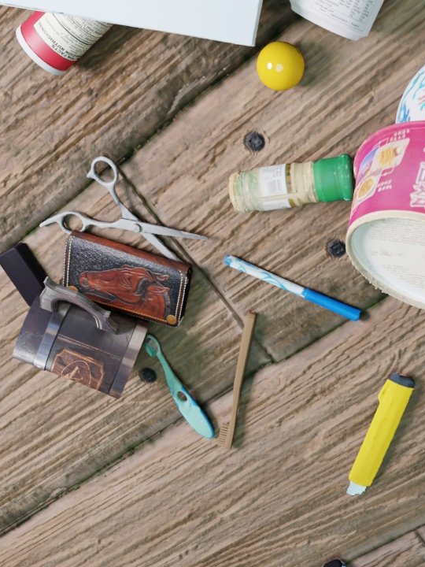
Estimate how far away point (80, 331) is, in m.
0.655
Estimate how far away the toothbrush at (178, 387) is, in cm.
76.0
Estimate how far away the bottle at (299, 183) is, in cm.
64.6
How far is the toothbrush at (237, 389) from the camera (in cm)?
74.8
